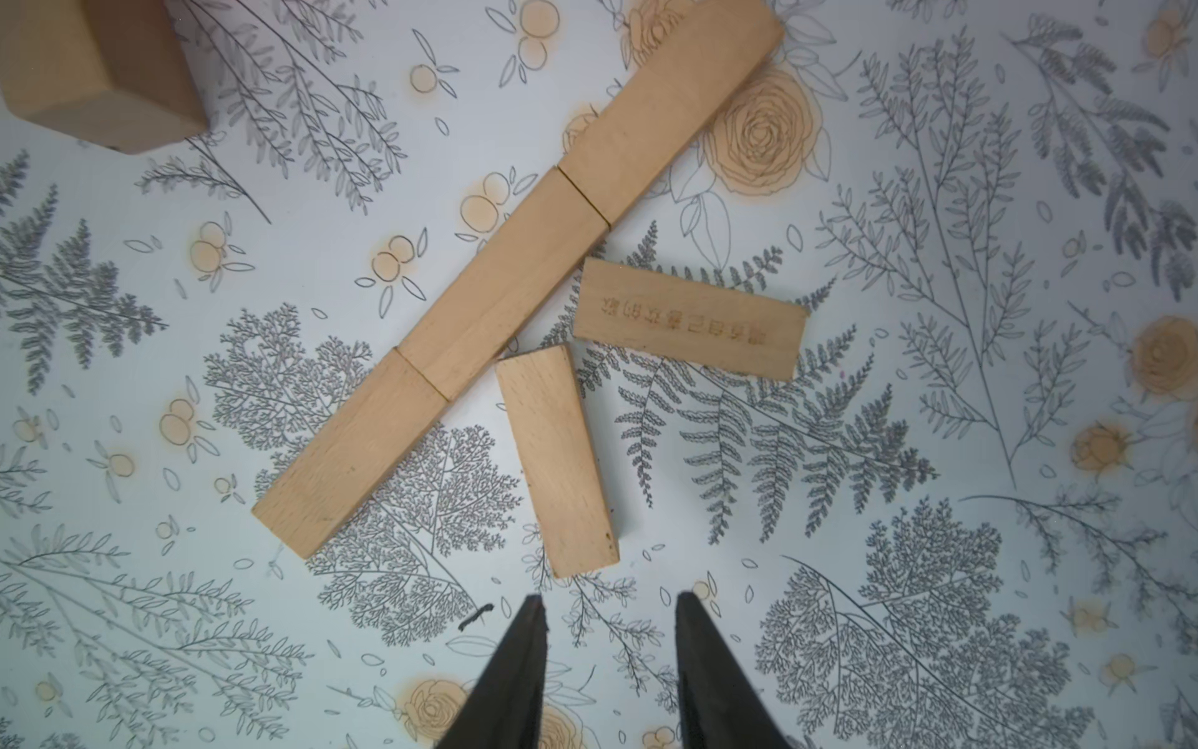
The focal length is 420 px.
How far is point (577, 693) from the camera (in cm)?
17.2
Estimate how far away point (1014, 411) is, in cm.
16.1
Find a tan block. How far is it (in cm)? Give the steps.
Pixel: (538, 386)
Edge pixels: (530, 353), (585, 572)
Size in pixels = sqrt((585 - 530)^2 + (572 - 353)^2) = 226 px
True size ≈ 7.5 cm
Depth = focal length * true size / size in pixels = 420 * 7.5 / 226 = 13.9 cm
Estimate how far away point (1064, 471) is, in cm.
16.5
